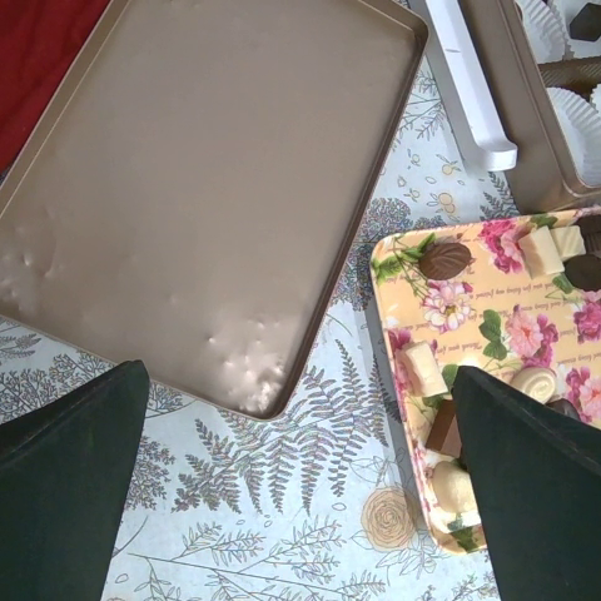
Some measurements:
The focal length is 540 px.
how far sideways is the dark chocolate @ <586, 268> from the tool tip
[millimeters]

Right by 209 millimetres

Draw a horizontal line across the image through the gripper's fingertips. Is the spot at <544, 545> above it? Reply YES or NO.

NO

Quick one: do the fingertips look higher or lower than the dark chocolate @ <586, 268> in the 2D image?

Lower

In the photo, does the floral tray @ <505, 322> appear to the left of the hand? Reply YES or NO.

NO

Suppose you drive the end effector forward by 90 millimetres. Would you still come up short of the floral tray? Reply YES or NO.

YES

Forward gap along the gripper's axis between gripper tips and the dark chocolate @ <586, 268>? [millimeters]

199 millimetres

